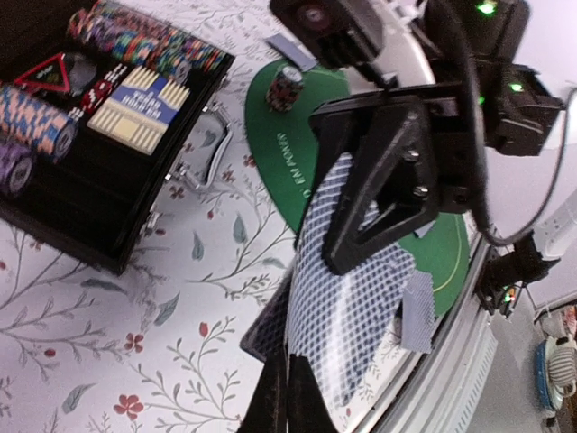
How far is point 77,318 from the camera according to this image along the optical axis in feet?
0.556

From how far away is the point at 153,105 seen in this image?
0.829 ft

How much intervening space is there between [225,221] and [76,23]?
27.1 cm

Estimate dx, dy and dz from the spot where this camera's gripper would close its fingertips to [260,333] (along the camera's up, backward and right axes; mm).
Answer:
(7, -14, -10)

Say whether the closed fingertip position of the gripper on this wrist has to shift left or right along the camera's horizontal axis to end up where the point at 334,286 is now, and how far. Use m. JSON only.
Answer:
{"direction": "right", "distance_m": 0.020}

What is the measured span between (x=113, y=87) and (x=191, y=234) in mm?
163

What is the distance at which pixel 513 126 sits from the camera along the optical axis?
0.173 m

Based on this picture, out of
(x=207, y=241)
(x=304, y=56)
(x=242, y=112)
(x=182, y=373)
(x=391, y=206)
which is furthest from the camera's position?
(x=304, y=56)

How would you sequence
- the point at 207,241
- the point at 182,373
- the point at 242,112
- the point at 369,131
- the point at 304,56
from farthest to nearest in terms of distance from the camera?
the point at 304,56
the point at 242,112
the point at 207,241
the point at 182,373
the point at 369,131

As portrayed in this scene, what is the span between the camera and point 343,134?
0.470ft

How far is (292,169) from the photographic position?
1.148 feet

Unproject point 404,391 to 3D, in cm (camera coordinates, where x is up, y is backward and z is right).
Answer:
(-20.2, -29.0, 13.4)

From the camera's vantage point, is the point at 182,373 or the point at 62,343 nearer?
the point at 62,343

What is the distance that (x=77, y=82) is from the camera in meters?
0.232

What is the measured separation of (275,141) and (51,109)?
9.59 inches

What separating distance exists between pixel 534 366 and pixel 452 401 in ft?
1.410

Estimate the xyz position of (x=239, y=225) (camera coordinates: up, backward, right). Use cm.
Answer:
(-1.1, -27.9, -4.3)

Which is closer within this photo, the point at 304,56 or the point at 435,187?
the point at 435,187

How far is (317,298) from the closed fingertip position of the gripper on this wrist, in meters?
0.033

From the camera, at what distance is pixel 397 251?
0.146 metres

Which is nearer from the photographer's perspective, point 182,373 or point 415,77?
point 415,77

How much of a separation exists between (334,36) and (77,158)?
0.709 ft

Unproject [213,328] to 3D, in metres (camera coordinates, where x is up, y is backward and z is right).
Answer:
(-0.089, -0.220, -0.056)

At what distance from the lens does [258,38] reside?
471 millimetres

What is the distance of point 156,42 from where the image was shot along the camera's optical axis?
27.1 cm

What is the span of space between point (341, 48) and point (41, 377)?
257 mm

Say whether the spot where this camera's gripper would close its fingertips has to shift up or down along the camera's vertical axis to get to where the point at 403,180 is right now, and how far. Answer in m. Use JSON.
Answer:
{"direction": "up", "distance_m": 0.068}
